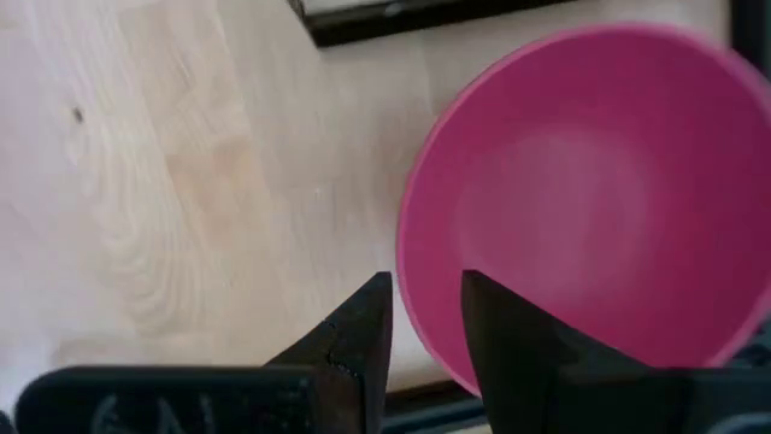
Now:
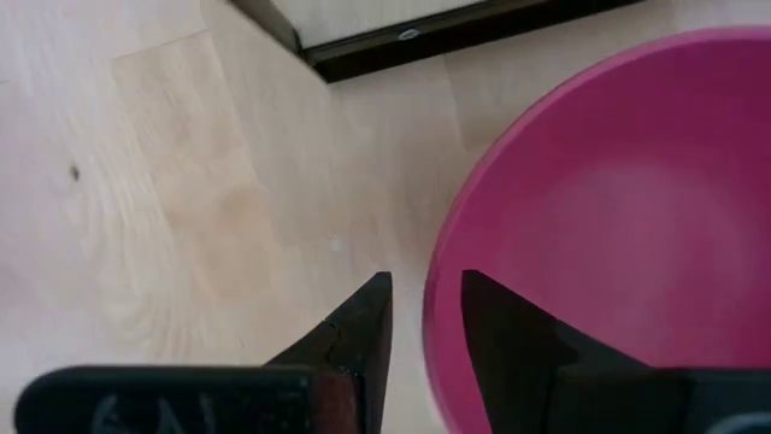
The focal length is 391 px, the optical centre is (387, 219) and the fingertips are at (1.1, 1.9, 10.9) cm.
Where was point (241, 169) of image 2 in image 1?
[238, 122]
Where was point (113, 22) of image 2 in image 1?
out of view
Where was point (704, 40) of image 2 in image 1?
[618, 31]
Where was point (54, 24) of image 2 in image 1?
out of view
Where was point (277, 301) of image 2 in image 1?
[265, 242]
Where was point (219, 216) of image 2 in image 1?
[216, 164]
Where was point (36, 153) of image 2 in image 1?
[40, 95]
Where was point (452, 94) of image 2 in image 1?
[426, 67]
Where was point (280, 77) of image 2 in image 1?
[276, 40]
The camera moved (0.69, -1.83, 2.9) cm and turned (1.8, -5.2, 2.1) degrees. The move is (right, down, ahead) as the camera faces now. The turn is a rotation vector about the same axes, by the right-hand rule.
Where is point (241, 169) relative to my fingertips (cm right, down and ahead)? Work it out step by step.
Same point in image 1: (238, 122)
Lens distortion: small
Without the rotation = (238, 122) rotated by (-1.8, 5.2, -2.1) degrees = (275, 142)
Disparity in x = 275 − 241 = 34 px
Pixels from centre = 275 − 387 = -112 px
Depth = (focal length × move right − pixels from centre × move ahead) / disparity = (391 × 0.69 − (-112) × 2.9) / 34 = (269.79 − (-324.8)) / 34 = 594.59 / 34 = 17.5 cm
Right of the camera = (x − centre x) × depth / focal length = (241 − 387) × 17.5 / 391 = -6.5 cm
Down from the camera = (y − centre y) × depth / focal length = (169 − 219) × 17.5 / 391 = -2.2 cm
Offset = (right, down, depth) − fingertips = (-6.5, -2.2, 17.5) − (1.1, 1.9, 10.9) = (-7.6, -4.1, 6.6) cm
Is that point where the fingertips would close? no
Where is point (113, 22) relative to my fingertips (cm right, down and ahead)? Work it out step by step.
Same point in image 1: out of view, so can't triangulate
Depth ≈ 16.8 cm
Right of the camera ≈ -11.9 cm
Down from the camera ≈ -8.6 cm
Offset = (right, down, depth) − fingertips = (-11.9, -8.6, 16.8) − (1.1, 1.9, 10.9) = (-13.0, -10.5, 5.9) cm
Is that point where the fingertips would close? no
